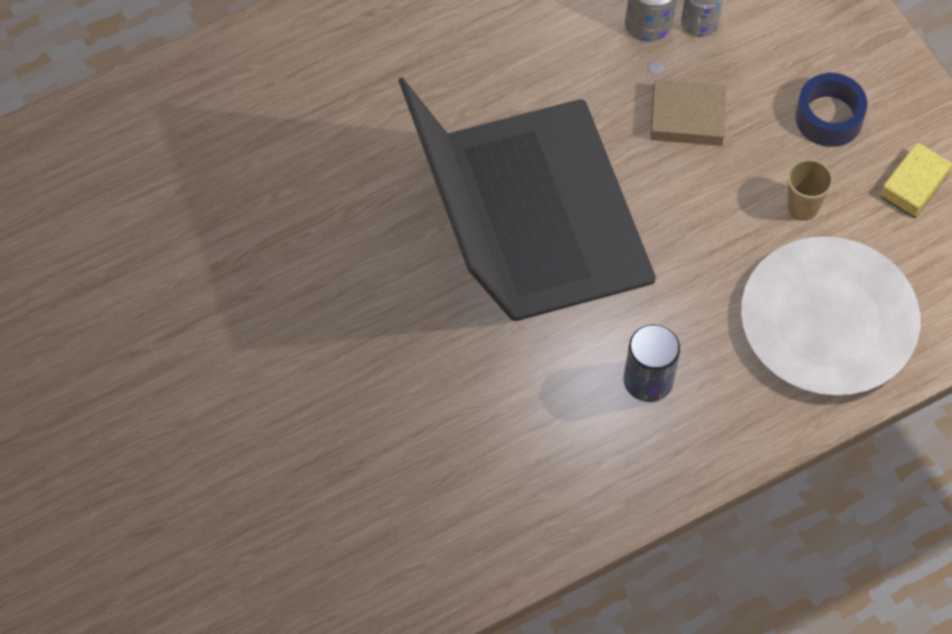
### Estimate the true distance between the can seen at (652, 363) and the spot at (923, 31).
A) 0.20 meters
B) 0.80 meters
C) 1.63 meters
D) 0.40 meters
C)

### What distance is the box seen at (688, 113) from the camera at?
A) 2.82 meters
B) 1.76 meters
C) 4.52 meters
C)

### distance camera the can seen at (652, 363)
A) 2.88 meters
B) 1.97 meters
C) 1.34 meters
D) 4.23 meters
D)

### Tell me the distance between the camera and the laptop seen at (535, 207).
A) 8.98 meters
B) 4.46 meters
B)

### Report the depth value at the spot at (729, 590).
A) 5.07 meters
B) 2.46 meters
A)

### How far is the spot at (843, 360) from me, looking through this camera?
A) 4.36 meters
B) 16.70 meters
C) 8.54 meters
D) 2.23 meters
A)

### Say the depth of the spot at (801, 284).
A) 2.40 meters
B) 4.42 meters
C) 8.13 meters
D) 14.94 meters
B)

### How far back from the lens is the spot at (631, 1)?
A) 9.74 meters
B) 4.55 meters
B)

